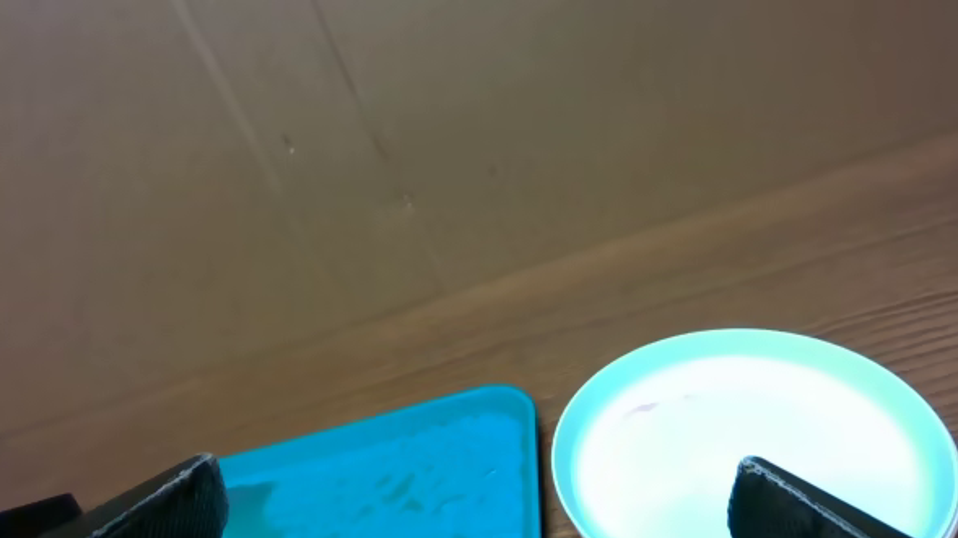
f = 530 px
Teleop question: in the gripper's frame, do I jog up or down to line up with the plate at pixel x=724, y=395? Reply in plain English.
Move the gripper down.
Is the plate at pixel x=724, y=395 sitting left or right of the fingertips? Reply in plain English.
Right!
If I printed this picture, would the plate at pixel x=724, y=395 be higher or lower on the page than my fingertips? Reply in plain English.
In the picture, the plate at pixel x=724, y=395 appears higher than the fingertips.
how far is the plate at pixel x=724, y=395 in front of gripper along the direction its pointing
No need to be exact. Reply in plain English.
The plate at pixel x=724, y=395: 20 cm.
